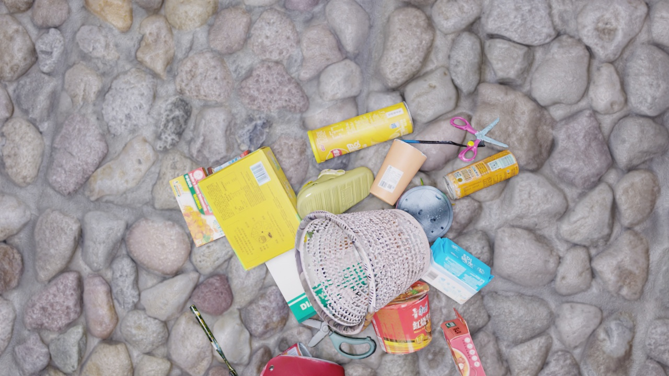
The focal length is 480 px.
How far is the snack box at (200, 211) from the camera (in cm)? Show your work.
Edges: (187, 173), (214, 240)
Physical size across the line of sight ≈ 15.6 cm
Size in the image = √((214 − 187)² + (240 − 173)²) = 72 px
Depth = focal length × physical size / size in the image = 480 × 15.6 / 72 = 104.0 cm
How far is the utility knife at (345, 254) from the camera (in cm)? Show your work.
Edges: (346, 227), (347, 291)
Physical size across the line of sight ≈ 14.0 cm
Size in the image = √((347 − 346)² + (291 − 227)²) = 64 px
Depth = focal length × physical size / size in the image = 480 × 14.0 / 64 = 105.0 cm
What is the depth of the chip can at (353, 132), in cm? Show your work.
Edges: (311, 148), (411, 117)
Physical size across the line of sight ≈ 21.9 cm
Size in the image = √((411 − 311)² + (148 − 117)²) = 105 px
Depth = focal length × physical size / size in the image = 480 × 21.9 / 105 = 100.1 cm
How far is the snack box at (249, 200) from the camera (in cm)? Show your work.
Edges: (231, 163), (281, 254)
Physical size across the line of sight ≈ 21.3 cm
Size in the image = √((281 − 231)² + (254 − 163)²) = 104 px
Depth = focal length × physical size / size in the image = 480 × 21.3 / 104 = 98.3 cm
